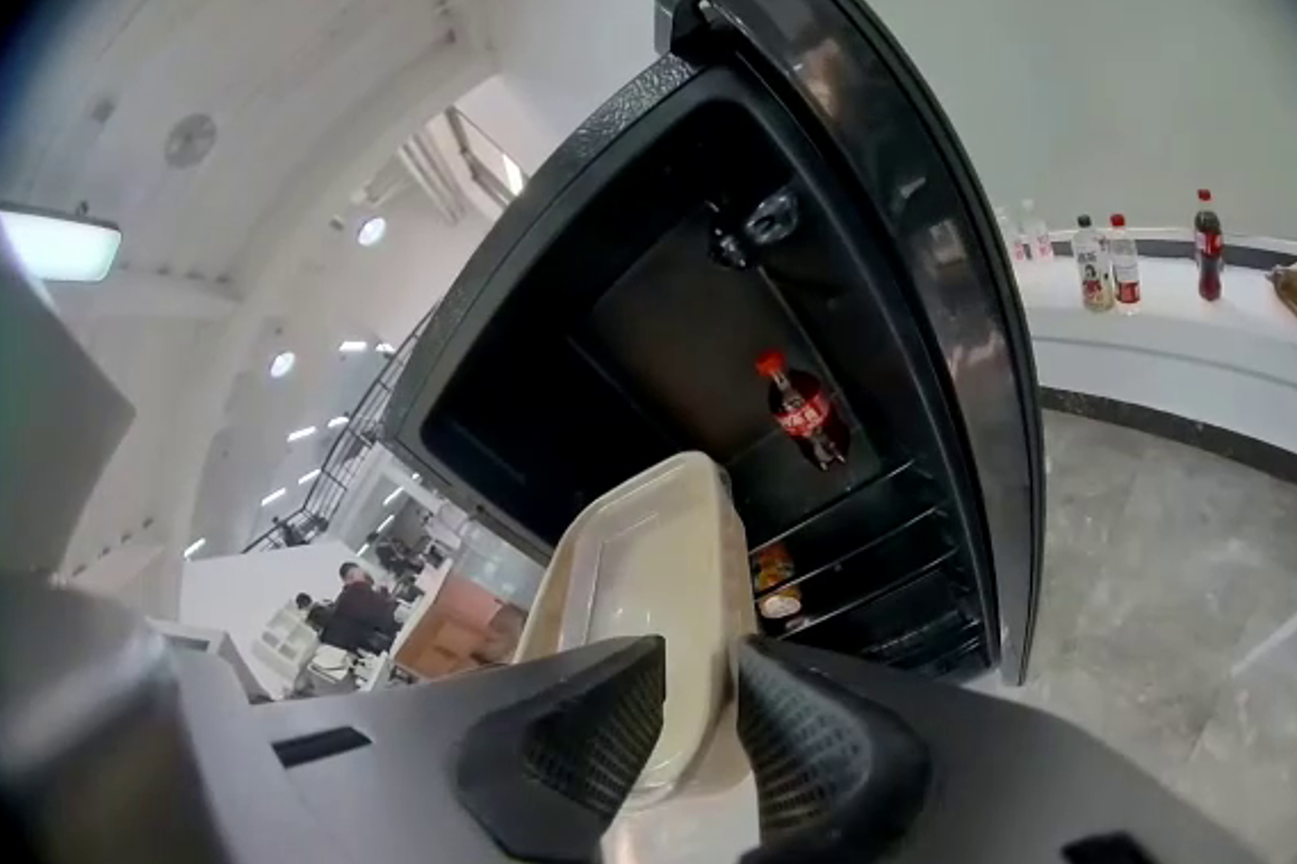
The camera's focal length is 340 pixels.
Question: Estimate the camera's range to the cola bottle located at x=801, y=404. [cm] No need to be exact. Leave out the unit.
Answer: 38

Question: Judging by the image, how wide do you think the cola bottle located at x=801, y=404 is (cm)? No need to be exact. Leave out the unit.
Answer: 7

